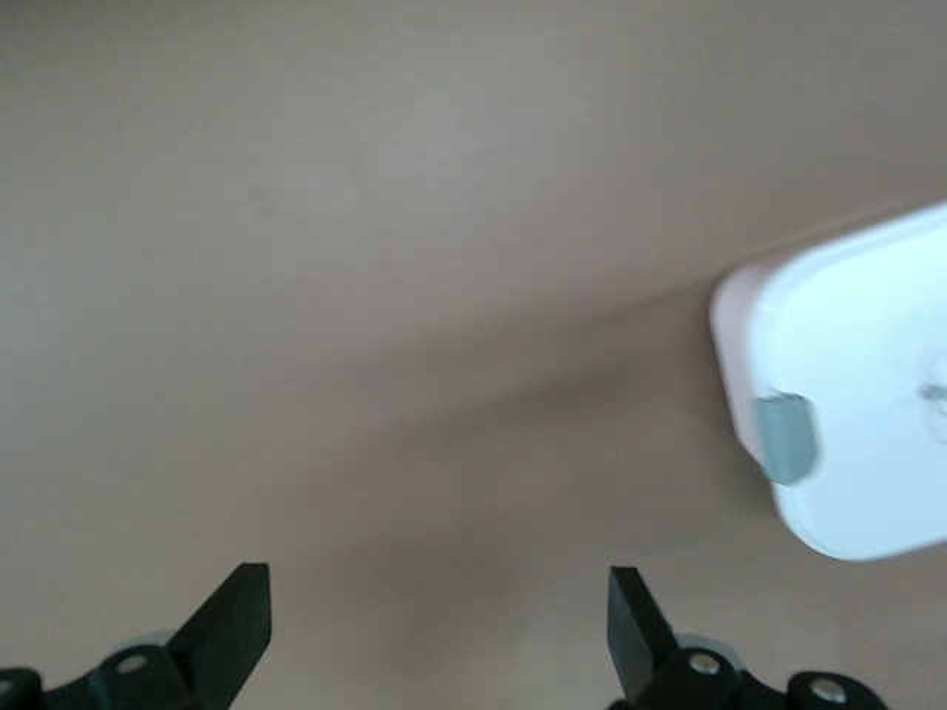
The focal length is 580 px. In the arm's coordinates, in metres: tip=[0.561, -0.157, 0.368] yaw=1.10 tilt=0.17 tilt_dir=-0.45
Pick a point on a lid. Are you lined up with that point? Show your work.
Lid: pixel (858, 370)
Where the gripper would land: (464, 322)
Offset right in the picture: about 0.276 m
Offset up in the picture: about -0.012 m
Picture right, in the arm's axes = (cos(yaw), sin(yaw)) = (cos(1.10), sin(1.10)) = (0.454, 0.891)
Picture up, in the arm's axes = (-sin(yaw), cos(yaw)) = (-0.891, 0.454)
Move = offset right * picture right + offset up * picture up = 0.276 * (0.454, 0.891) + (-0.012) * (-0.891, 0.454) = (0.136, 0.240) m
Target = tip + move = (0.561, -0.157) + (0.136, 0.240) = (0.697, 0.083) m
Length of the move = sqrt(0.136^2 + 0.240^2) = 0.276 m
Lined up (within 0.02 m)? 0.276 >= 0.02, so no
